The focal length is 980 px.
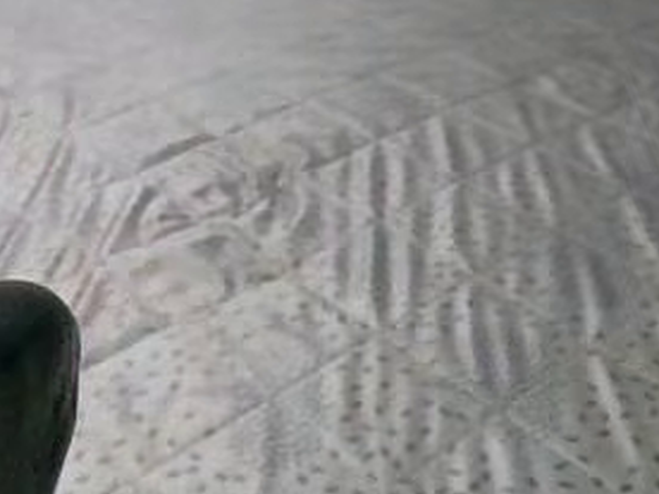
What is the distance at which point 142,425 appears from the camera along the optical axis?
57.3 cm

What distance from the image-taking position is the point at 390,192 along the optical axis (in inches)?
31.04

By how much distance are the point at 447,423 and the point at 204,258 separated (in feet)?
0.753

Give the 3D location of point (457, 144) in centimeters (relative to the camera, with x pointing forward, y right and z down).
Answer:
(85.2, 11.2, -8.8)

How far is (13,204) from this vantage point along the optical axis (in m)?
0.765

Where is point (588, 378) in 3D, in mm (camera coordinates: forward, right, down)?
(613, 165, 84)

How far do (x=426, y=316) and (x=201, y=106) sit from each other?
13.79 inches

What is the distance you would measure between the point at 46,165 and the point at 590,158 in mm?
461

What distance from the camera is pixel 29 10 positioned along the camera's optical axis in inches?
42.29

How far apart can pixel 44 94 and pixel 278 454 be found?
1.652ft

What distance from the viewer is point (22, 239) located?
726 millimetres

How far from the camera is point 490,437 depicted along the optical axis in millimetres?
570

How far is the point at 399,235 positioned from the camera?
73.8 centimetres

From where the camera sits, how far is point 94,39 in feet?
3.327

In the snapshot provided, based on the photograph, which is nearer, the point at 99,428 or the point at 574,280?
the point at 99,428

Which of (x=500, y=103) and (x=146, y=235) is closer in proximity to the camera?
(x=146, y=235)

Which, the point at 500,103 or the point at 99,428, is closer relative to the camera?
the point at 99,428

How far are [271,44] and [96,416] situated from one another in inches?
21.10

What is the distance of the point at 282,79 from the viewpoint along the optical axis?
94.5 centimetres

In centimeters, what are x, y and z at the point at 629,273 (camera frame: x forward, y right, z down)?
(70.5, 21.8, 2.0)

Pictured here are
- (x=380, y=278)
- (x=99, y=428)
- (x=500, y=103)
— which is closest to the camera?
(x=99, y=428)

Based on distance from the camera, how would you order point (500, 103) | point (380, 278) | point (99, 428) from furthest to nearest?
point (500, 103)
point (380, 278)
point (99, 428)

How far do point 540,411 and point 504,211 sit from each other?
222 millimetres
